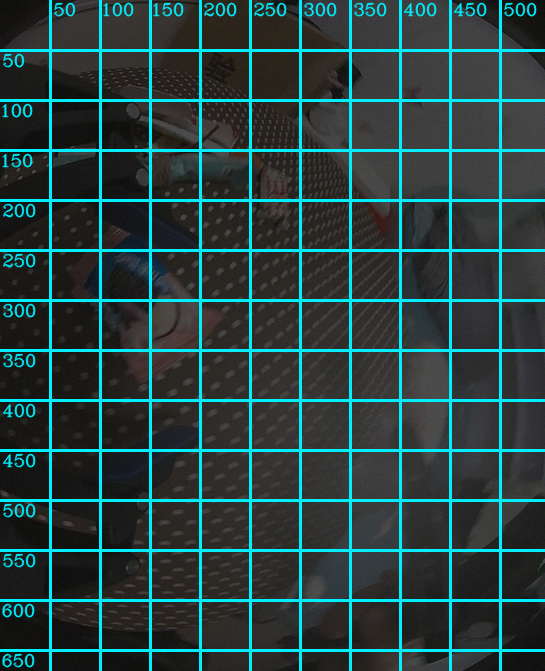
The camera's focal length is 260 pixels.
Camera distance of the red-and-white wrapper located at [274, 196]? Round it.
About 8 in
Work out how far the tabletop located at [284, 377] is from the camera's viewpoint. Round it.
About 7 in
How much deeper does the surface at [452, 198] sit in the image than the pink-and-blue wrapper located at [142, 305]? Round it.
About 35 in
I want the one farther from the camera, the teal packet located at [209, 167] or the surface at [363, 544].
The surface at [363, 544]
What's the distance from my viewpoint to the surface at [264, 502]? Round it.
About 6 in
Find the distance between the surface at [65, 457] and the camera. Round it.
About 4 in
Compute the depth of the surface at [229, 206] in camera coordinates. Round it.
About 7 in
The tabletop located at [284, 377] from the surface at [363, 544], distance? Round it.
About 31 in
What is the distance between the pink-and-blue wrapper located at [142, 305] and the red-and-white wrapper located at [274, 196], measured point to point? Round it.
About 6 in
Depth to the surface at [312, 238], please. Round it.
About 9 in
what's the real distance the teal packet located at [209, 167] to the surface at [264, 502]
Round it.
About 10 in
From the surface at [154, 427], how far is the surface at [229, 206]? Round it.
About 7 in
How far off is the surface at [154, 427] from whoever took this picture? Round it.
About 5 in
